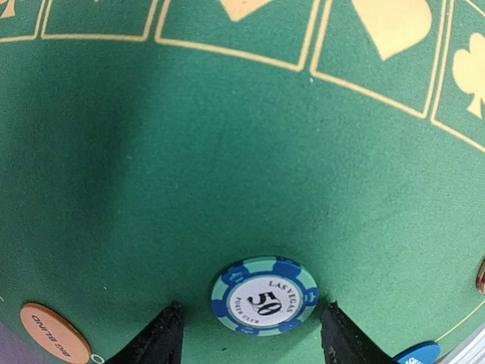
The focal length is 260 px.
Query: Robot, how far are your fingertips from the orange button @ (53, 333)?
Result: That's about 11.3 cm.
